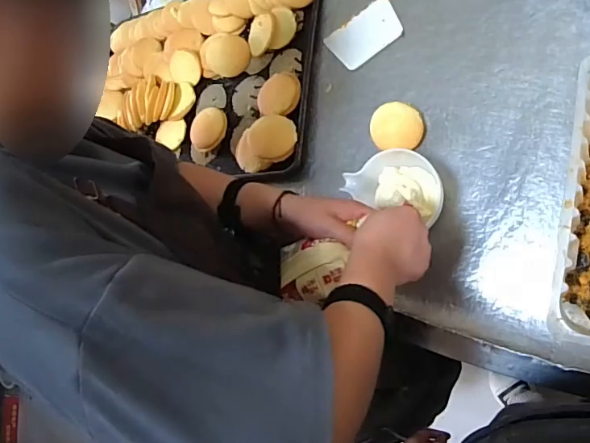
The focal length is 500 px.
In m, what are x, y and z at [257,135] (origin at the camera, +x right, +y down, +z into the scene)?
(-0.061, -0.130, 0.778)

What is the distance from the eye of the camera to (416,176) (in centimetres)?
66.0

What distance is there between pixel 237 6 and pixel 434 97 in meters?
0.423

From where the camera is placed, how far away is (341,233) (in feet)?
1.810

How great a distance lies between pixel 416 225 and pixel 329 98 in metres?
0.346

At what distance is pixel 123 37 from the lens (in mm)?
1042

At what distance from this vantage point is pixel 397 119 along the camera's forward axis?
0.692 m

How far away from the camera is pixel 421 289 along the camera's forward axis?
0.679 meters

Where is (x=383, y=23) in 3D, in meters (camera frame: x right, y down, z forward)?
(0.134, -0.320, 0.756)

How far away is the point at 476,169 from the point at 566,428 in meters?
0.379

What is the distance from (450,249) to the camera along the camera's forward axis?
66.2cm

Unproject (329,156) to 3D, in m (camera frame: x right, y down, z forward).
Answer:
(0.054, -0.101, 0.772)

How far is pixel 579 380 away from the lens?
558mm

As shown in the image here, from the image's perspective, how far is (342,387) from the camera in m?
0.351

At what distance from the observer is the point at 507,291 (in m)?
0.620

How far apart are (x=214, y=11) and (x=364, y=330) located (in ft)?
2.381
